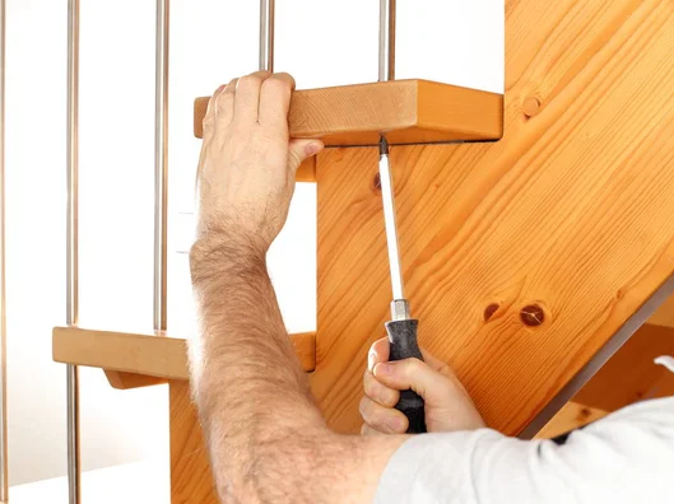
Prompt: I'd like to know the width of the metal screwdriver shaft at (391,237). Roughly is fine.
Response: 1 cm.

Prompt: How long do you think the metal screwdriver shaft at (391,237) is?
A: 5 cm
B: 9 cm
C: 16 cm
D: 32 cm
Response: C

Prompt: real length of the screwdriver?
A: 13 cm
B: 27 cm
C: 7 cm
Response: B

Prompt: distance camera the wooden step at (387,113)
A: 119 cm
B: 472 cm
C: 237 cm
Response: A

